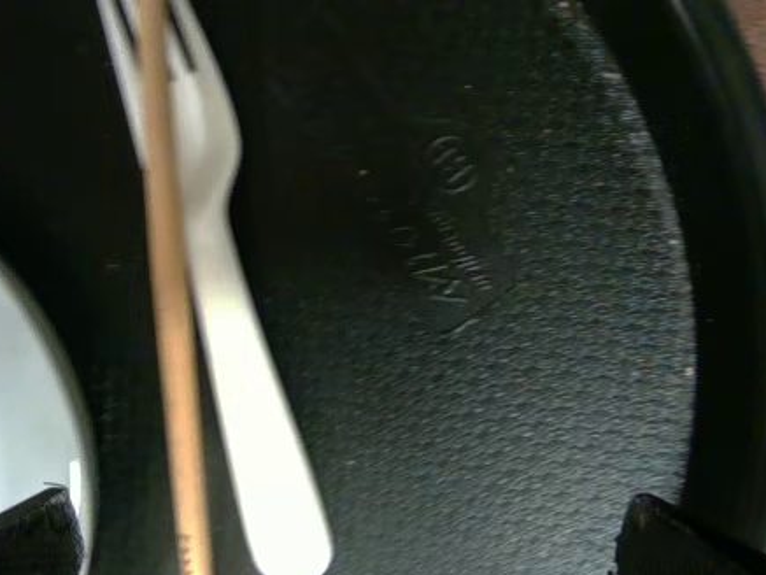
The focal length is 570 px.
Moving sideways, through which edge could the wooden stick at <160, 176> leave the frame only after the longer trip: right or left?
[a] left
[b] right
[b] right

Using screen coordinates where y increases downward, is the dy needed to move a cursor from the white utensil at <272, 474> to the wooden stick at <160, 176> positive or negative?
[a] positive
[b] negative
[b] negative

